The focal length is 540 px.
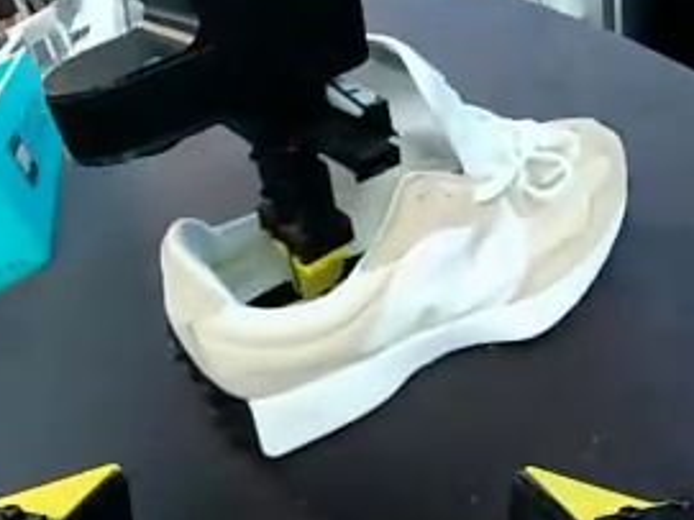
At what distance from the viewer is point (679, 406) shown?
0.233m

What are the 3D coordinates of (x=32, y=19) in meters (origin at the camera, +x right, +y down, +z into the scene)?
(-1.465, -1.147, 2.056)

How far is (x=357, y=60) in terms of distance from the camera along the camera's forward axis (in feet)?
0.613

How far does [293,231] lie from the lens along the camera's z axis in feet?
0.776

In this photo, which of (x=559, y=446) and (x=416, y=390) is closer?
(x=559, y=446)

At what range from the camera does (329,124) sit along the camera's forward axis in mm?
187

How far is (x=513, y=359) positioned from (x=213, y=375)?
0.513ft

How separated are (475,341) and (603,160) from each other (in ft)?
0.419

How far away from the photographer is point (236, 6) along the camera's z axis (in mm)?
153

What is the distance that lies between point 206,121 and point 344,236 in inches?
3.61

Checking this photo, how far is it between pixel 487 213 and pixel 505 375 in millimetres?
90

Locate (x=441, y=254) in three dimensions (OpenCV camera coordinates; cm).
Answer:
(4.1, -0.2, 23.5)

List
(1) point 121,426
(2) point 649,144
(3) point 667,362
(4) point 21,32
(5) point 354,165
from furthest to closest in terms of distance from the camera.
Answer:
(4) point 21,32, (2) point 649,144, (1) point 121,426, (3) point 667,362, (5) point 354,165

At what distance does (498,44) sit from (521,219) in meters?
0.379

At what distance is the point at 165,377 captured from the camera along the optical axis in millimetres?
326

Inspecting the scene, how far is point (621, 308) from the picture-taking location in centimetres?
28.5

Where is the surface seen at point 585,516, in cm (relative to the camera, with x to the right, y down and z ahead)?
(4.1, 4.3, 7.9)

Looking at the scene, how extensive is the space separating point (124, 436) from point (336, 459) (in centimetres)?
13.6

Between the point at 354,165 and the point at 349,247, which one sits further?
the point at 349,247

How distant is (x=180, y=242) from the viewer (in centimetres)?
22.3

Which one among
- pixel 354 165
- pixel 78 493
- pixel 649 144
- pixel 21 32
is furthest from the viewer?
pixel 21 32

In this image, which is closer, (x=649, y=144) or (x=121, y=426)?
(x=121, y=426)

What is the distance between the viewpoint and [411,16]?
2.209ft
